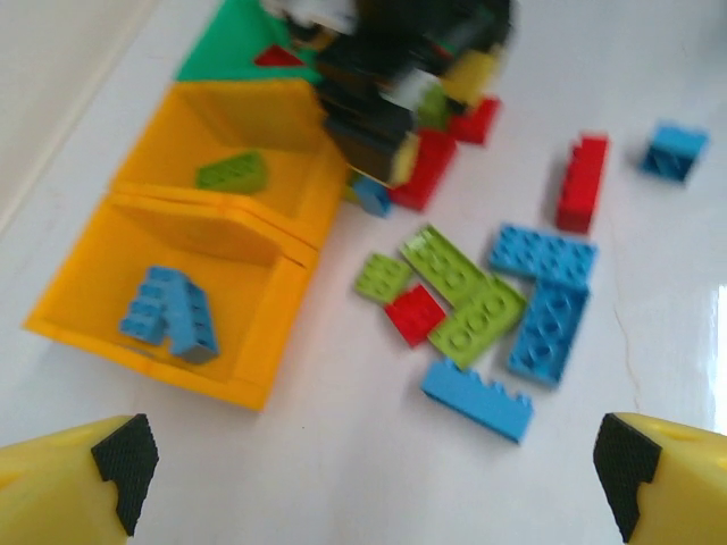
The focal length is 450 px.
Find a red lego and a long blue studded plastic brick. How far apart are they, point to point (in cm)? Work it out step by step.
Red lego: at (415, 312), depth ~ 30.1 cm
Long blue studded plastic brick: at (524, 252), depth ~ 29.5 cm
Offset across the image ~ 8.2 cm
Depth offset = 30.1 - 29.5 = 0.6 cm
Total distance = sqrt(offset across the image**2 + depth offset**2) = sqrt(8.2**2 + 0.6**2) = 8.2 cm
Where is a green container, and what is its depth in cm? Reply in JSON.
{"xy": [243, 28], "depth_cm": 45.6}
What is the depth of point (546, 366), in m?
0.26
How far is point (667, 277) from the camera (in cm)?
28.2
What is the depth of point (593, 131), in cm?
34.5
